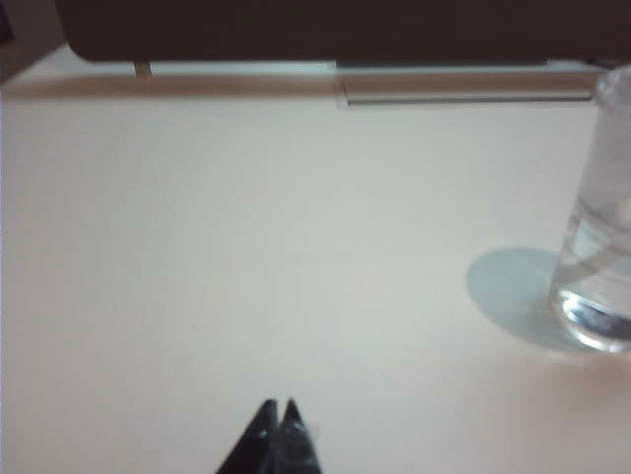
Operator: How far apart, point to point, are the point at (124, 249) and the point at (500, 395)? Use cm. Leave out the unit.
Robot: 29.3
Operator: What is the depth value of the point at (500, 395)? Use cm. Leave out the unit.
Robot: 25.5
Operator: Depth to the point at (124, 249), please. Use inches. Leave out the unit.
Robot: 14.2
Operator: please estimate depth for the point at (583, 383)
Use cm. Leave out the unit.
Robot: 26.2
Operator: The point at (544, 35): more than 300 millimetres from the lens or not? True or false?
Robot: True
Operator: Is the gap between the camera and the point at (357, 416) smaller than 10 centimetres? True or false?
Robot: False
